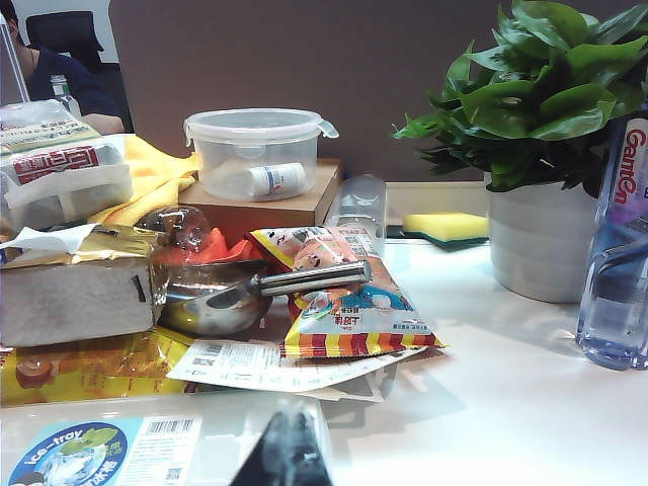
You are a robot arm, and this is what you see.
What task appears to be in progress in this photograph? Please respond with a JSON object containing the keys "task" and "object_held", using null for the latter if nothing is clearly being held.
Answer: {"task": "possibly picking up or sorting items from a cluttered table", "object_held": null}
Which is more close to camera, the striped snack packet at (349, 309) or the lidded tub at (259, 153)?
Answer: the striped snack packet
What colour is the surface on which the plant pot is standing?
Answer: White
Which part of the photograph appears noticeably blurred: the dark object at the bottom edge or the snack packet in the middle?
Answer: The dark object at the bottom edge
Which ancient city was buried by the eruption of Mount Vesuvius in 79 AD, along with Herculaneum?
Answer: Pompeii
